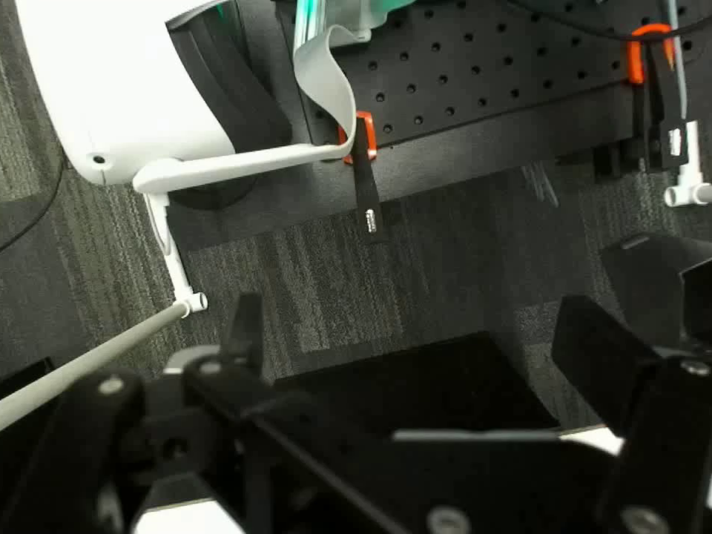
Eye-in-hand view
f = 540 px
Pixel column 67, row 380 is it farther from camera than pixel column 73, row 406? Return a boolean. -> true
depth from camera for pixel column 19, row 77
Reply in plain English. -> 116.6 centimeters.
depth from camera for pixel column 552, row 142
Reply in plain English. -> 44.2 centimeters from the camera.
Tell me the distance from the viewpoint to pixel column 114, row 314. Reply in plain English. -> Depth: 125.3 centimeters.
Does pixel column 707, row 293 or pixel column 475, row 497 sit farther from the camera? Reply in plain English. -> The more distant is pixel column 707, row 293.
